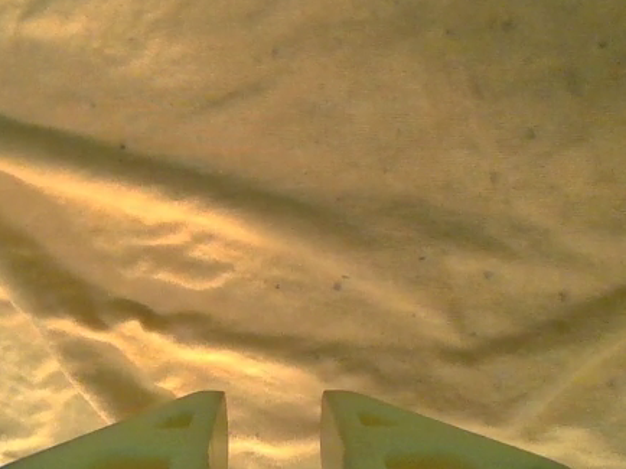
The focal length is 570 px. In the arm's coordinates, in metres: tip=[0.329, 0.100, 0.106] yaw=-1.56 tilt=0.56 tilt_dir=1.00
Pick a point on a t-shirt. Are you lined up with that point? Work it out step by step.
T-shirt: pixel (306, 75)
Going straight down, the gripper lands at: (413, 275)
Gap right in the image ~ -0.036 m
Gap up in the image ~ 0.062 m
Image right, in the arm's axes = (cos(yaw), sin(yaw)) = (cos(-1.56), sin(-1.56)) = (0.011, -1.000)
Image up, in the arm's axes = (-sin(yaw), cos(yaw)) = (1.000, 0.011)
Move = gap right * image right + gap up * image up = -0.036 * (0.011, -1.000) + 0.062 * (1.000, 0.011) = (0.062, 0.037) m
Goal = tip + move = (0.329, 0.100) + (0.062, 0.037) = (0.391, 0.137) m
Distance to move = sqrt(0.062**2 + 0.037**2) = 0.072 m
Lined up (within 0.02 m)? 0.072 >= 0.02, so no
